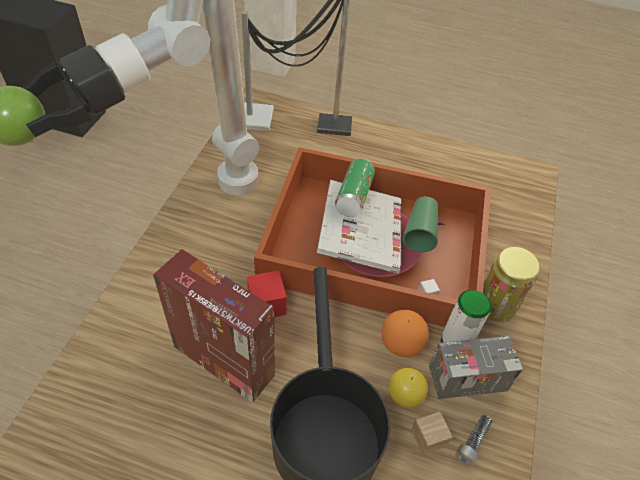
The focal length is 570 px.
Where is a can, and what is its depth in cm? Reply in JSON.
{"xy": [467, 317], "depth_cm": 89.0}
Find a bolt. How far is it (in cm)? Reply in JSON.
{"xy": [473, 442], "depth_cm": 86.9}
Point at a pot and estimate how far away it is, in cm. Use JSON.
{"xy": [328, 415], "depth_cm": 90.4}
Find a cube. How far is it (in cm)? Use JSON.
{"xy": [269, 290], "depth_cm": 98.1}
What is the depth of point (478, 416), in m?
0.92
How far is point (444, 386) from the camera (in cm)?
89.9
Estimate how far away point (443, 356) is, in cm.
89.6
